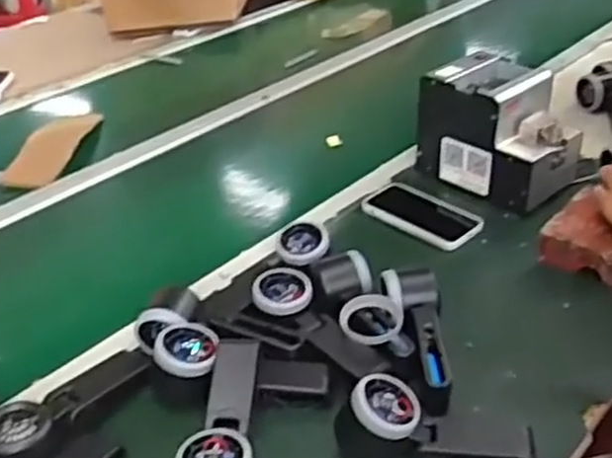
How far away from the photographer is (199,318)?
30.10 inches

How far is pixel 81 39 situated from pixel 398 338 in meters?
1.297

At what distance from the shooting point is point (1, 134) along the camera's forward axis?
53.41 inches

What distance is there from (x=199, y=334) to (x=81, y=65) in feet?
3.700

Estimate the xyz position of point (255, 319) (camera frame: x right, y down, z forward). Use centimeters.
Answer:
(-4.8, 8.8, 74.3)

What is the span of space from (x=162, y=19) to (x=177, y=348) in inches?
44.11

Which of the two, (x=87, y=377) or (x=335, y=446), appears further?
(x=87, y=377)

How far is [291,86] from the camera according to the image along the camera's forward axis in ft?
4.732

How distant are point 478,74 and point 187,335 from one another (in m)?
0.559

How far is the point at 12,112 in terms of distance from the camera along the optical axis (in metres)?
1.366

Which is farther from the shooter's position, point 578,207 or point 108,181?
point 108,181

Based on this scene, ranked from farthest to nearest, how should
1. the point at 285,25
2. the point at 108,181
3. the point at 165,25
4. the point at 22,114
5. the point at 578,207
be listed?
the point at 285,25 > the point at 165,25 > the point at 22,114 > the point at 108,181 > the point at 578,207

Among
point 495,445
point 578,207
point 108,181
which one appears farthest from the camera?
point 108,181

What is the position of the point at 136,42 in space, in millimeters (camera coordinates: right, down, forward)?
(-369, -408, 1705)

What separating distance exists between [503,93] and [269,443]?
0.521m

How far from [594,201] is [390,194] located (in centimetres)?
26.5

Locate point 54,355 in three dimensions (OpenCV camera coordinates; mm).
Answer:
(-326, 166, 1006)

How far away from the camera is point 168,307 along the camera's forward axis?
74.1 cm

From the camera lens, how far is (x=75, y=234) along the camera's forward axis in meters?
1.076

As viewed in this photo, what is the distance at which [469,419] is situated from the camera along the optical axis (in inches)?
25.51

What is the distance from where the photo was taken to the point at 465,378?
29.42 inches

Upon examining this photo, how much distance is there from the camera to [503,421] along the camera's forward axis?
65.1cm

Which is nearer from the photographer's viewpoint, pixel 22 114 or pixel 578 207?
pixel 578 207
